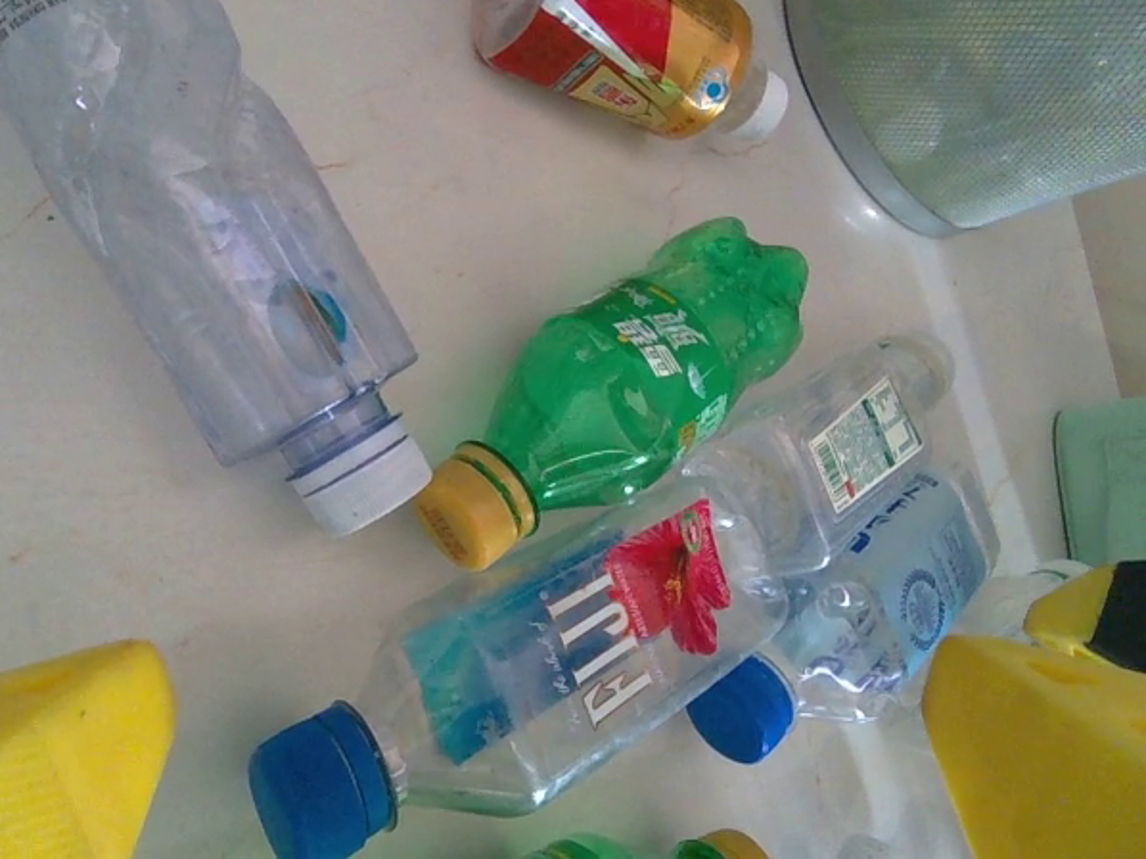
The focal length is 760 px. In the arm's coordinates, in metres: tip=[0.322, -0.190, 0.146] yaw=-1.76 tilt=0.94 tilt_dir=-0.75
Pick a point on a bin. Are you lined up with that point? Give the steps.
Bin: at (993, 73)
Going straight down, the gripper lands at: (254, 657)
Gap right in the picture ~ 0.285 m
Gap up in the picture ~ 0.254 m
Picture right, in the arm's axes = (cos(yaw), sin(yaw)) = (cos(-1.76), sin(-1.76)) = (-0.188, -0.982)
Picture up, in the arm's axes = (-sin(yaw), cos(yaw)) = (0.982, -0.188)
Move = gap right * picture right + gap up * picture up = 0.285 * (-0.188, -0.982) + 0.254 * (0.982, -0.188) = (0.196, -0.328) m
New position = tip + move = (0.322, -0.190) + (0.196, -0.328) = (0.518, -0.518) m
Distance to move = sqrt(0.196**2 + (-0.328)**2) = 0.382 m
Lined up (within 0.02 m)? 0.382 >= 0.02, so no
